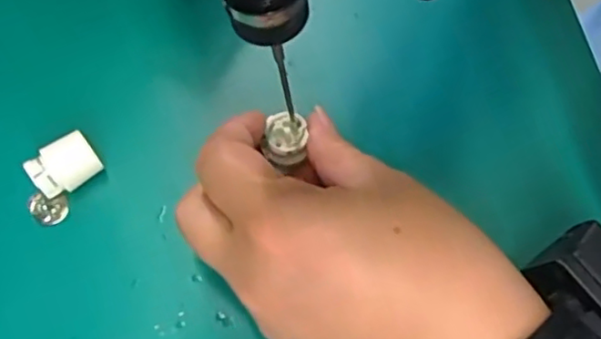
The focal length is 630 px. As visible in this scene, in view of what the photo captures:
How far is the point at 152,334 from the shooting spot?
25.3cm

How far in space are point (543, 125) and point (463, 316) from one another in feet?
0.455

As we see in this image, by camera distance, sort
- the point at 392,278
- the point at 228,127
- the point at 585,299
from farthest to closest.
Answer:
the point at 228,127 → the point at 585,299 → the point at 392,278

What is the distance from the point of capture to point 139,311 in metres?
0.256

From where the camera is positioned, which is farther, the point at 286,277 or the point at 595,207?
the point at 595,207

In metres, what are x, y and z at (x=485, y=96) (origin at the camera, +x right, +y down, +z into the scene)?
(0.089, -0.035, 0.302)

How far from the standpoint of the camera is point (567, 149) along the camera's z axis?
0.277 metres

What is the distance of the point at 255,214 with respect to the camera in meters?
0.198

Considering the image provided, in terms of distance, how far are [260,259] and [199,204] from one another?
0.146 ft

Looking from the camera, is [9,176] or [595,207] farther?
[9,176]

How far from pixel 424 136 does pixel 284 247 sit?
0.139 metres

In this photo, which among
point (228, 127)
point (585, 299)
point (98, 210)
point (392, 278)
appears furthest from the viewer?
point (98, 210)

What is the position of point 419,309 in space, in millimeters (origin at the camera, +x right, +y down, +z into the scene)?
(35, 41, 183)

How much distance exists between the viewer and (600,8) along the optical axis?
428mm

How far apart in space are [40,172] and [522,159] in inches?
8.29

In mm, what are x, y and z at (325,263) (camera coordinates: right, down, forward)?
(8, 28, 190)

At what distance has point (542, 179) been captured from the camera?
27.7 centimetres

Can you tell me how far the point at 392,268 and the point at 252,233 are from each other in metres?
0.045

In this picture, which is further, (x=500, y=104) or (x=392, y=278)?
(x=500, y=104)

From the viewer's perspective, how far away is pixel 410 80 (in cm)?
31.6

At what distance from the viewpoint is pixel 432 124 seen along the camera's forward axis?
308 millimetres

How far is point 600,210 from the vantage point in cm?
25.5

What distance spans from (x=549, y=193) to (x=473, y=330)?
11.5 cm
